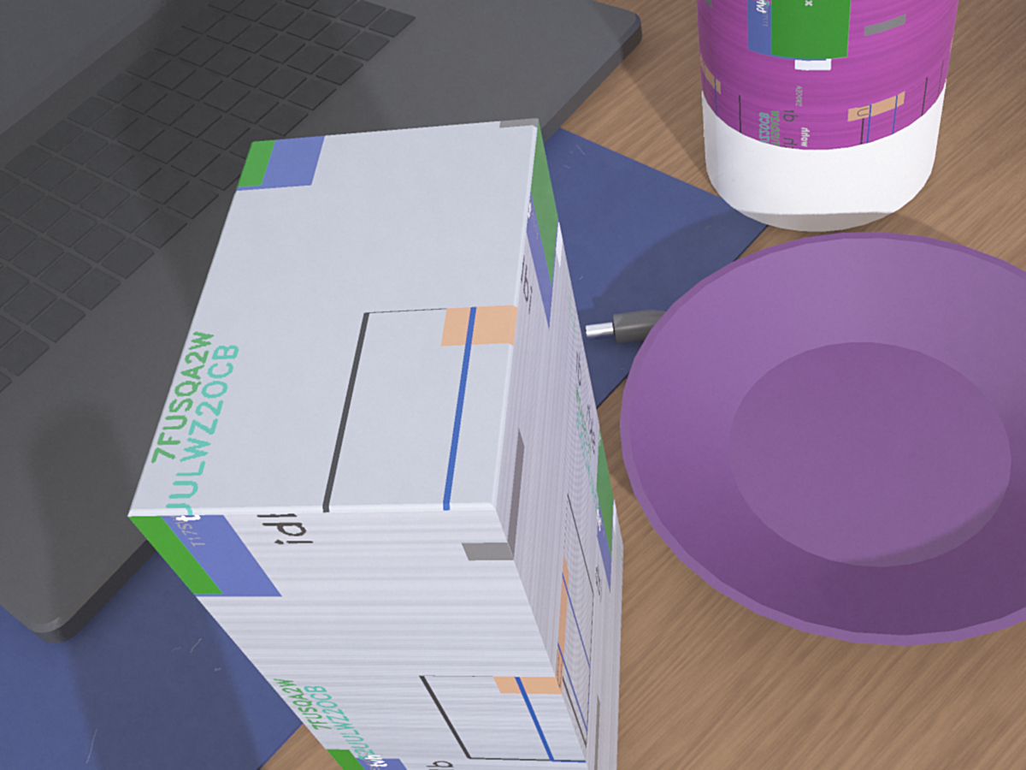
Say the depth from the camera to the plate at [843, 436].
It's 0.368 m away.
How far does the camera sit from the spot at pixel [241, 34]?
Roughly 0.555 m from the viewpoint.
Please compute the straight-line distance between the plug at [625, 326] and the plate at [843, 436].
Straight line: 0.084 m.
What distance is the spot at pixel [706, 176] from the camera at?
Somewhere near 0.458 m.
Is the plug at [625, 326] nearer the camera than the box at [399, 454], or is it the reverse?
The closer one is the box.
